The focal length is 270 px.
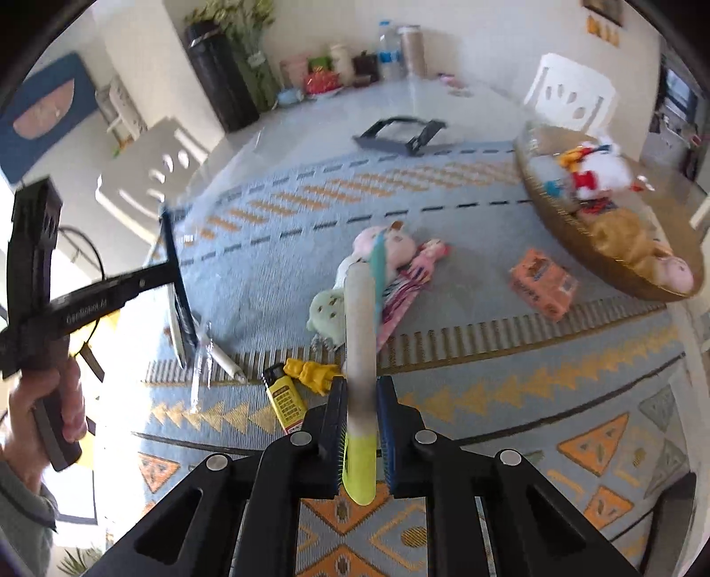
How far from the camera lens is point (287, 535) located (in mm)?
41

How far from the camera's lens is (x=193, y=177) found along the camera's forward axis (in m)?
0.487

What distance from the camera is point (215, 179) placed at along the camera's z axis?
384mm

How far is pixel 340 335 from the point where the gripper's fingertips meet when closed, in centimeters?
7.0

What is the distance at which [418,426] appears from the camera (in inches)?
3.32

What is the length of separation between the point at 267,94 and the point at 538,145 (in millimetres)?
782

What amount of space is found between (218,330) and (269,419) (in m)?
0.110

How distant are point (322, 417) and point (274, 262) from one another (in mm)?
218

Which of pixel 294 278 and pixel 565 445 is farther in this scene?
pixel 294 278

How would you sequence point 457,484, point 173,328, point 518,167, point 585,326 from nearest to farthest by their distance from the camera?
point 457,484 < point 585,326 < point 518,167 < point 173,328

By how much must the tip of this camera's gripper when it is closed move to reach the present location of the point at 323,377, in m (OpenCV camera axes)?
(-0.025, 0.007, 0.056)

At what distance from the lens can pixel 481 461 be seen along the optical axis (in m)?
0.068

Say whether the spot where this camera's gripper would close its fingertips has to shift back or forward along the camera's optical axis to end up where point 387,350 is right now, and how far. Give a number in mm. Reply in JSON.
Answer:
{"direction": "forward", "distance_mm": 76}

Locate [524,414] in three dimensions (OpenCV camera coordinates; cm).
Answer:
(11.8, 7.1, 15.9)

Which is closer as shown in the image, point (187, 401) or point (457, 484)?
point (457, 484)

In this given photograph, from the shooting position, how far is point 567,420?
147 mm

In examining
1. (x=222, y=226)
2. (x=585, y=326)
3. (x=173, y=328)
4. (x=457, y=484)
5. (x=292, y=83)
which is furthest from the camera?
(x=292, y=83)

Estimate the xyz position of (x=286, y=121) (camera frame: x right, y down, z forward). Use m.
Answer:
(-0.175, -0.469, 0.529)

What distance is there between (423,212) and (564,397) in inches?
8.76

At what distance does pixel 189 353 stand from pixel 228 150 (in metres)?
0.537

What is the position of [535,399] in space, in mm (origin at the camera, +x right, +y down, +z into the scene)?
(129, 61, 162)

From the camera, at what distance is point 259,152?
450 millimetres

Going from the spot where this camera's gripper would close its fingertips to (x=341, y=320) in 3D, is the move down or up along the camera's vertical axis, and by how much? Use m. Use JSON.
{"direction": "up", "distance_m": 0.033}

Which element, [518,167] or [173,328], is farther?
[173,328]

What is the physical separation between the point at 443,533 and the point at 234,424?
0.663ft

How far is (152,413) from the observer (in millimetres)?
215

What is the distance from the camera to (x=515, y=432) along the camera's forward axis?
155mm
